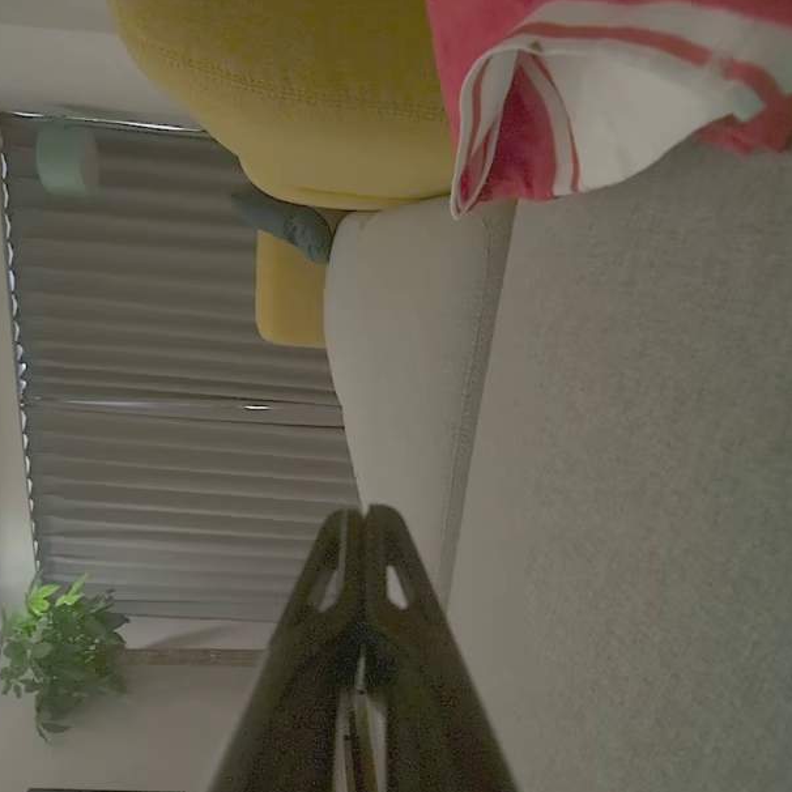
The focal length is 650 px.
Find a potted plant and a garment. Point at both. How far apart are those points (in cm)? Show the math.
Potted plant: pixel (59, 647), depth ≈ 340.8 cm
Garment: pixel (630, 45), depth ≈ 14.0 cm
Offset across the image ≈ 192.3 cm
Depth offset = 340.8 - 14.0 = 326.8 cm
Total distance = sqrt(offset across the image^2 + depth offset^2) = sqrt(192.3^2 + 326.8^2) = 379.2 cm
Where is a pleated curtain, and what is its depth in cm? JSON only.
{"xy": [174, 386], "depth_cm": 382.2}
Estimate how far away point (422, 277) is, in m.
0.751
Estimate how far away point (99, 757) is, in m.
3.229
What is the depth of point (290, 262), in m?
2.691
